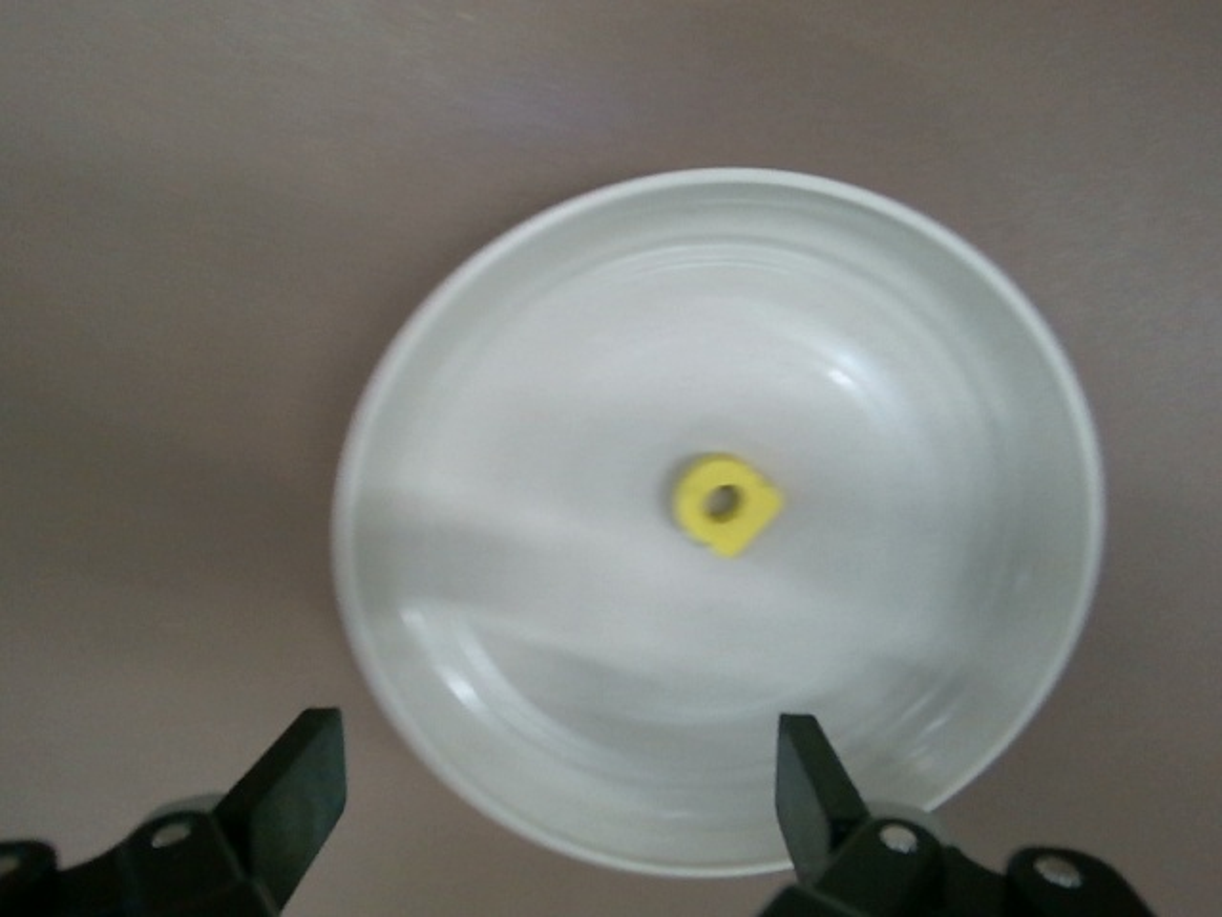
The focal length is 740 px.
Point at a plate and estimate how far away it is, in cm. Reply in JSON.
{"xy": [592, 667], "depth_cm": 22.4}
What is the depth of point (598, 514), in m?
0.211
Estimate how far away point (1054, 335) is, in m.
0.201
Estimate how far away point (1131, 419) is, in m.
0.207
